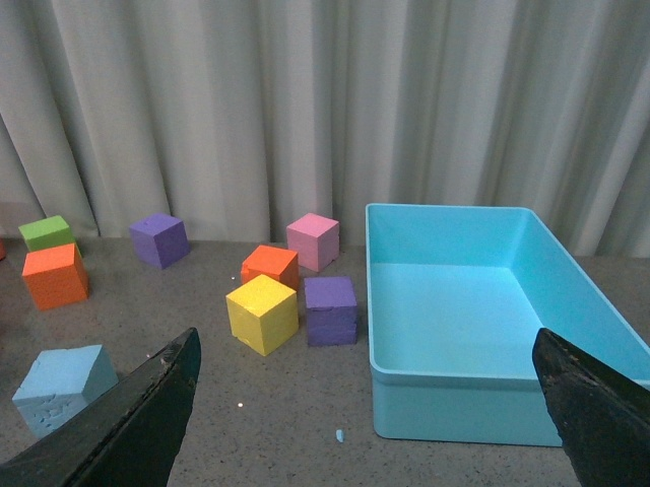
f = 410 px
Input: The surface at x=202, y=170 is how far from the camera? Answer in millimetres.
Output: Somewhere near 663 millimetres.
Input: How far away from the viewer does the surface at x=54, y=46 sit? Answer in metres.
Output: Around 0.583 metres.
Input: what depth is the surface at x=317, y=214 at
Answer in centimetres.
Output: That's 67.9 centimetres.
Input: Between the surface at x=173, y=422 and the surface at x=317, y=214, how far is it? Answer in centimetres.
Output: Best guess: 60.1 centimetres.
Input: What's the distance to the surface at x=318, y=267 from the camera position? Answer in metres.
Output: About 0.629 metres.
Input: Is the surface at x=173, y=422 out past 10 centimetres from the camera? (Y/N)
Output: N.
